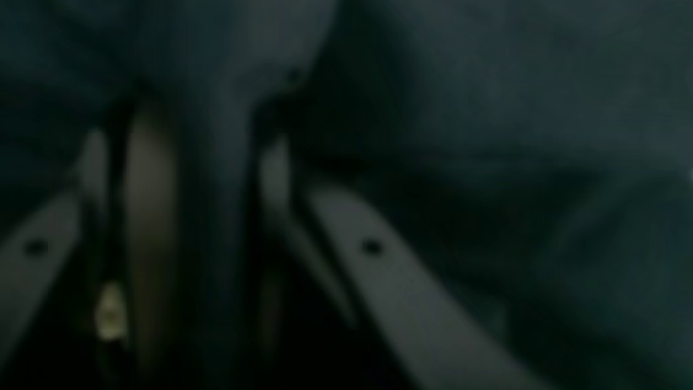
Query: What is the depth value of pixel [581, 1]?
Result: 12.6 centimeters
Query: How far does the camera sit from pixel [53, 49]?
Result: 12.2 centimeters
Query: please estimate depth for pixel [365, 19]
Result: 12.1 centimeters
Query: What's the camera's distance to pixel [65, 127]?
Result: 12.5 centimeters
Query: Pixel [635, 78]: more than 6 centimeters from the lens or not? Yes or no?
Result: yes
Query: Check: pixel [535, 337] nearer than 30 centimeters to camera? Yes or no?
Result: yes
